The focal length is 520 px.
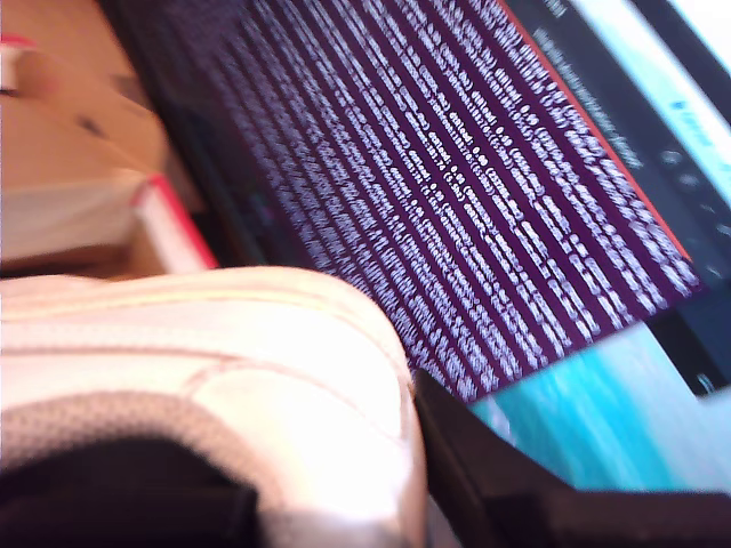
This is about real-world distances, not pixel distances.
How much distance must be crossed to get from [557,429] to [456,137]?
16.0 cm

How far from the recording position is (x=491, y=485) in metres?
0.079

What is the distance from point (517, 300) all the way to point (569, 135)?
8.4 cm

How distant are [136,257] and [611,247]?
1.091 ft

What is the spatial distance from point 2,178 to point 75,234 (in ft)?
0.228

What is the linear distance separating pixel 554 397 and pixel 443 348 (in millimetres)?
64

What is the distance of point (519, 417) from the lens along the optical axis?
277 mm

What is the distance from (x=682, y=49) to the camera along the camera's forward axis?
8.53 inches

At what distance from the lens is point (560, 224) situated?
25.2 centimetres

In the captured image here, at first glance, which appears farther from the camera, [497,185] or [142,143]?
[142,143]

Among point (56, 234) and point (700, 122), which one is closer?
point (700, 122)

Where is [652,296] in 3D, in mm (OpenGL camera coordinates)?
(125, -10, -234)

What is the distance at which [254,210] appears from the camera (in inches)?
14.42

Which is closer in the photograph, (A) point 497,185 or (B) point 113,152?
(A) point 497,185

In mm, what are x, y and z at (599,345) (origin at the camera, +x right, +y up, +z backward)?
(108, -34, -249)

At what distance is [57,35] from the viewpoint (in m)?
0.543

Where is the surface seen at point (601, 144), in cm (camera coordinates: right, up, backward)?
(10.4, 5.9, -23.8)

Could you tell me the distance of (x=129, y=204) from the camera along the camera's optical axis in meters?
0.377

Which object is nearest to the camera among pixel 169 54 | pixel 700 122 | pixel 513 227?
pixel 700 122

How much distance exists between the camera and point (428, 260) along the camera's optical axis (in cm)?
29.5

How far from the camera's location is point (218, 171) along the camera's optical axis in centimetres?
38.1

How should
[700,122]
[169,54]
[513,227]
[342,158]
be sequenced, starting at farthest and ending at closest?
[169,54] → [342,158] → [513,227] → [700,122]

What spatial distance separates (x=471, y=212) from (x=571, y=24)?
3.85 inches
